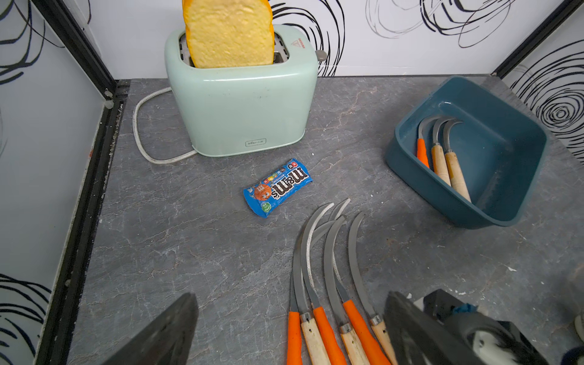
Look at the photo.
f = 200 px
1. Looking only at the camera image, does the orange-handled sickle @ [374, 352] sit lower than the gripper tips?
yes
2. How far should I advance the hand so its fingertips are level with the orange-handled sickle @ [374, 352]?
9 centimeters
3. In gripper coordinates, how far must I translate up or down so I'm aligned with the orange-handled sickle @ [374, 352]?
down: 22 centimeters
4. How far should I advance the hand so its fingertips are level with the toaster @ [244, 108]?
26 centimeters
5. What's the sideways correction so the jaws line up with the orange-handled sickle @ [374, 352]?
right: 11 centimeters
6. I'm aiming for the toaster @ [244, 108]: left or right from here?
left
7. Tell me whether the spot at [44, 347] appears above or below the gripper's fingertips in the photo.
below
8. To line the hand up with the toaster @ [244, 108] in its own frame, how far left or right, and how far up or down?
left: 7 centimeters / up: 4 centimeters
